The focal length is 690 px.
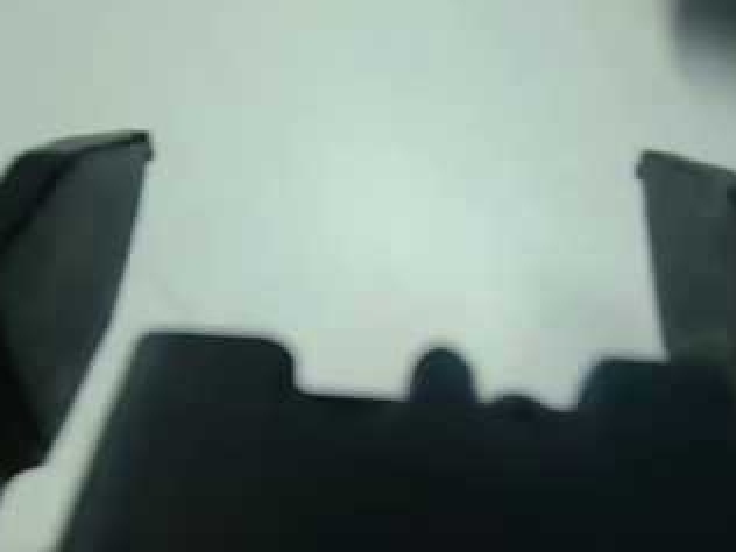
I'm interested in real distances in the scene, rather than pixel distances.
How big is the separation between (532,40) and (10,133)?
8.35 inches

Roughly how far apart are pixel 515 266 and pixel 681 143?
6.2cm

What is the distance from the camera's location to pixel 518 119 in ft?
0.720

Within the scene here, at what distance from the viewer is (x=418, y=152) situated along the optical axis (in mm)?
226

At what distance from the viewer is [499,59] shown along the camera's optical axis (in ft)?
0.751

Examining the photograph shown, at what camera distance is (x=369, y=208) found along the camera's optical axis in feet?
0.736

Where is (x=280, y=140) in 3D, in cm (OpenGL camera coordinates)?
(-3.1, 4.8, -24.4)

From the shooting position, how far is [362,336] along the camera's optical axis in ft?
0.688

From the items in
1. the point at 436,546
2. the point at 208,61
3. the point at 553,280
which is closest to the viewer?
the point at 436,546

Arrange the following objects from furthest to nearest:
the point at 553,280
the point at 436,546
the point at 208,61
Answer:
the point at 208,61, the point at 553,280, the point at 436,546

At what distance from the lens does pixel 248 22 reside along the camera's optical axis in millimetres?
268

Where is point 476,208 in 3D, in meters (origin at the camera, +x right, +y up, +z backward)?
(0.034, 0.021, -0.214)

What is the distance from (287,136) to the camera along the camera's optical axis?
0.244 meters

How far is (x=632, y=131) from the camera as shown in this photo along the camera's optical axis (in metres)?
0.206

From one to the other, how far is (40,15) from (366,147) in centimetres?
17.9

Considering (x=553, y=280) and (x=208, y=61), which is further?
(x=208, y=61)

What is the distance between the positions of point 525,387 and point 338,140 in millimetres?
105

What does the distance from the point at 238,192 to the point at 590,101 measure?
123 mm

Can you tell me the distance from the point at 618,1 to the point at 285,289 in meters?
0.148

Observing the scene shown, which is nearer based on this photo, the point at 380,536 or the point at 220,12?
the point at 380,536

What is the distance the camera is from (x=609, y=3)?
0.223 metres

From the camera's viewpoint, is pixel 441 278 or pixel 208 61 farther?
pixel 208 61

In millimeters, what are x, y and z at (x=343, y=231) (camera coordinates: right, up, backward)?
(-8, 15, -224)
